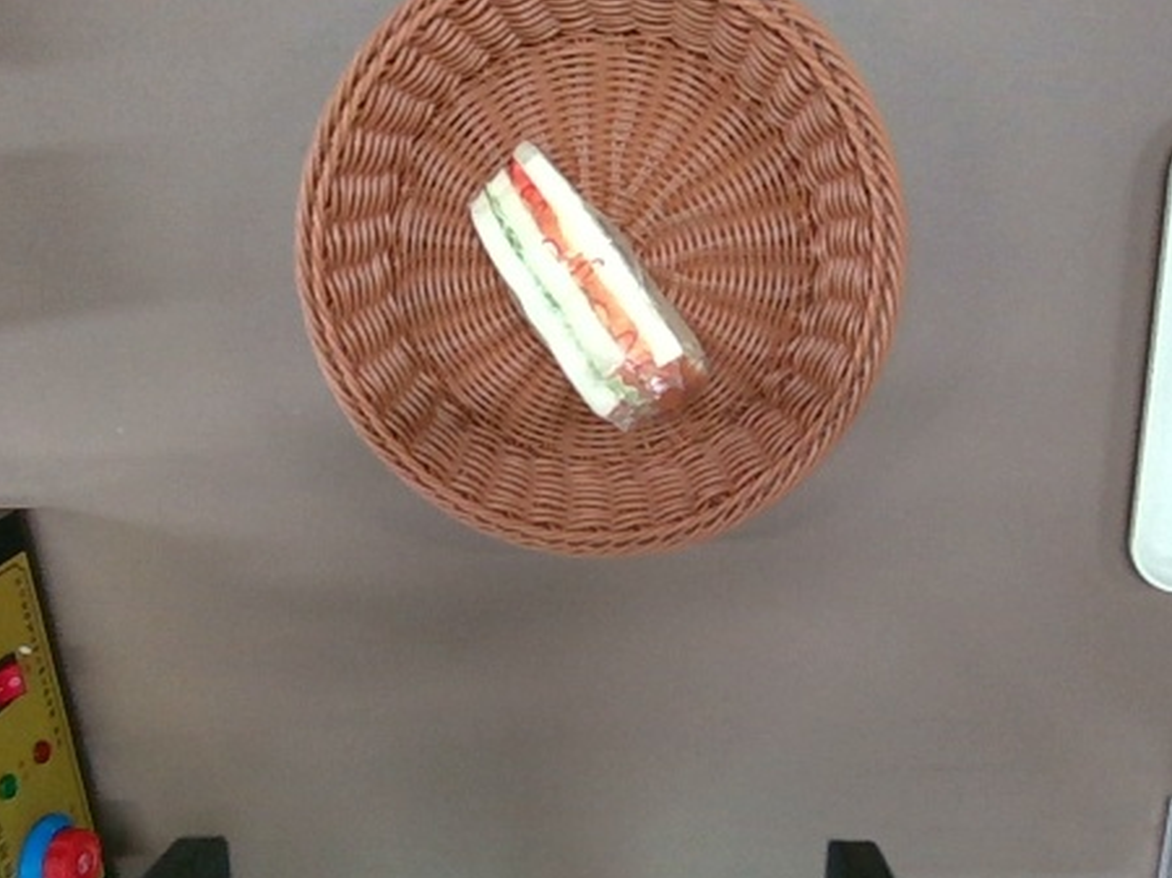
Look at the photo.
The reddish-brown wicker basket is roughly 289 mm across.
The reddish-brown wicker basket lies at roughly 494 mm from the camera.
